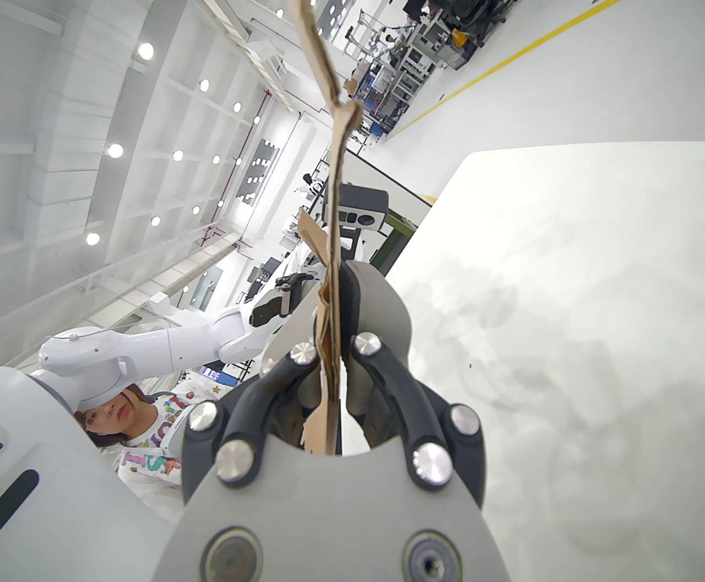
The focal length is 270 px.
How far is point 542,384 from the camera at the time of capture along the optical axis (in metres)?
0.218

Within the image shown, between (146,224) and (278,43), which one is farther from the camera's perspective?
(146,224)

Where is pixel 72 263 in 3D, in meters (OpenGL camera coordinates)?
(-4.339, 0.182, -3.808)

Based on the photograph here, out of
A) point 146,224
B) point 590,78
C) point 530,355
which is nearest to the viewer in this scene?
point 530,355

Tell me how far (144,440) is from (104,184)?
197.09 inches

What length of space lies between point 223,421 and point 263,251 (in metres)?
6.262

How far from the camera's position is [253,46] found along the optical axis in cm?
382.9

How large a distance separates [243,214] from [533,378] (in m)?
6.842

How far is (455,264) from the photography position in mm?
418

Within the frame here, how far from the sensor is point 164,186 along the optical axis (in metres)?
4.753

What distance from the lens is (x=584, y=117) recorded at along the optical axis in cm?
107.1

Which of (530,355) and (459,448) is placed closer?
(459,448)

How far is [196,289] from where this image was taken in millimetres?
5659

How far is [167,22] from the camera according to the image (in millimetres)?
3367

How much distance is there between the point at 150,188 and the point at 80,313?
94.95 inches

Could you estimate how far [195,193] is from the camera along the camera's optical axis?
18.510 ft

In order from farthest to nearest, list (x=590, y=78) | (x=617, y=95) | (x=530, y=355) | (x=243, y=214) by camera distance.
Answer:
(x=243, y=214) → (x=590, y=78) → (x=617, y=95) → (x=530, y=355)

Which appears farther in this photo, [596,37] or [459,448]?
[596,37]

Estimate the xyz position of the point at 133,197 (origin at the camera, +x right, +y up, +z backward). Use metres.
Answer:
(-3.670, 1.321, -4.272)

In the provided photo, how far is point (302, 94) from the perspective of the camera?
17.947 ft

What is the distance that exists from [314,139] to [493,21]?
3.757 m

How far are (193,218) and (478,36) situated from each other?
6100mm

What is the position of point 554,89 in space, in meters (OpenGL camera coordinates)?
(1.143, 1.030, -1.341)
